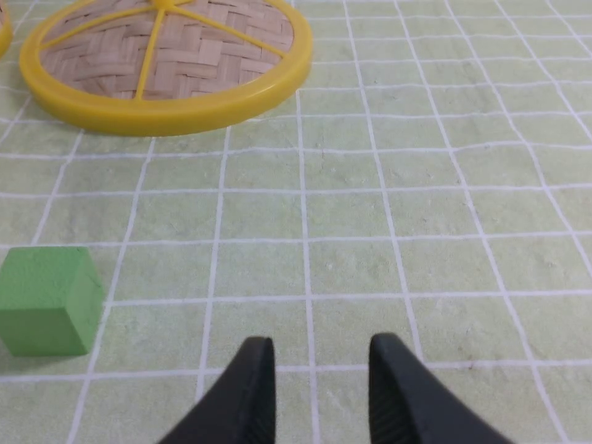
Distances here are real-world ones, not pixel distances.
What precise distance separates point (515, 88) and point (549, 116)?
0.040 meters

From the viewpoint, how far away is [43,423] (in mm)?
223

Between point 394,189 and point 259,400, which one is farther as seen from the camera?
point 394,189

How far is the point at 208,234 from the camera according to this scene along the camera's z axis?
30.2cm

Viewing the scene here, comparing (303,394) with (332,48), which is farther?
(332,48)

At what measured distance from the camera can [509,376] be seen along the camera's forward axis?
237 millimetres

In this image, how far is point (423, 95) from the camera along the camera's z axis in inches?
16.06

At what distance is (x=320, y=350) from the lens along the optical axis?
248 mm

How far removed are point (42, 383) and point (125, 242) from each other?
0.085 meters

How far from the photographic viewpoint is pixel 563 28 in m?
0.489

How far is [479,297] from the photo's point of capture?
10.59 inches

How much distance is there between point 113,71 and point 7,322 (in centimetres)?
21.3

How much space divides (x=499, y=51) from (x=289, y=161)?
0.223 meters

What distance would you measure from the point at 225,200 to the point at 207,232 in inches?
1.05

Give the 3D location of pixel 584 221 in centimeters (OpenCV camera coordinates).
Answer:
(15.8, 0.0, 30.9)

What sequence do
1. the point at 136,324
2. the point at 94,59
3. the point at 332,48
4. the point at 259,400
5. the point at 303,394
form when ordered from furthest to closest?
the point at 332,48
the point at 94,59
the point at 136,324
the point at 303,394
the point at 259,400

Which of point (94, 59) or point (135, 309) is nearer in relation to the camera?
point (135, 309)

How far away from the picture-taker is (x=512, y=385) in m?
0.234

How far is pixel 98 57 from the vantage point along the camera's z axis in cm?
39.8

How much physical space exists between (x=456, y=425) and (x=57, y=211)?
0.940 feet

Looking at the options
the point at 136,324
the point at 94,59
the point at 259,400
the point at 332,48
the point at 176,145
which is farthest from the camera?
the point at 332,48

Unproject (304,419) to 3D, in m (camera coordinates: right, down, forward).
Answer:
(0.003, 0.079, 0.223)

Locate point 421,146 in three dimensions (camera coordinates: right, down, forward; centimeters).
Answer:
(8.1, -4.9, 36.2)
